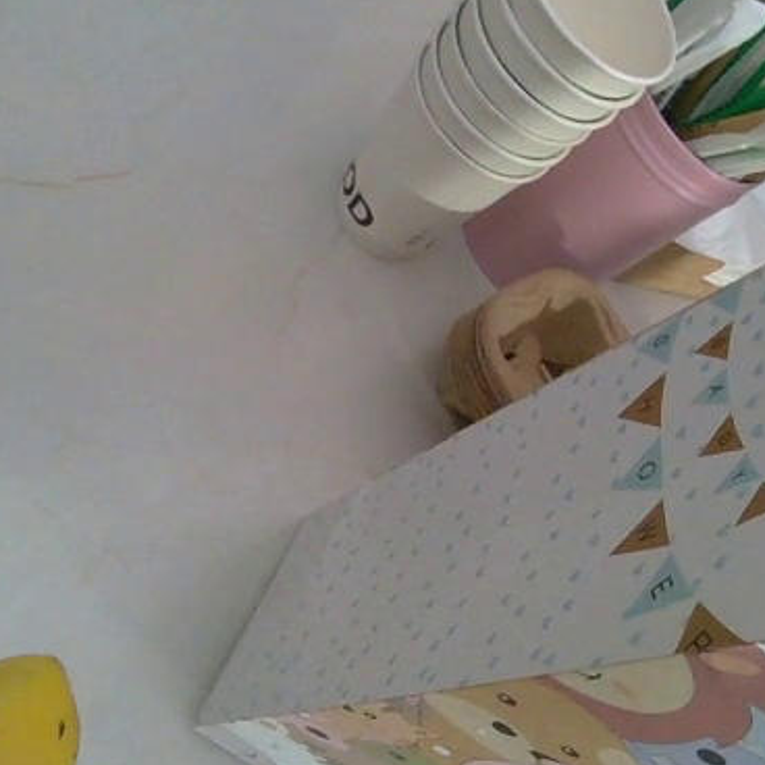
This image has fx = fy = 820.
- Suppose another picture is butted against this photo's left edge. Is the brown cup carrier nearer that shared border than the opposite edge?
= no
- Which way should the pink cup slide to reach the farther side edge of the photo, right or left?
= left
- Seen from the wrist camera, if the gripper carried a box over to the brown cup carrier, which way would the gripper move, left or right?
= right
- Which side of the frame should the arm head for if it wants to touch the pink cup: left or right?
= right
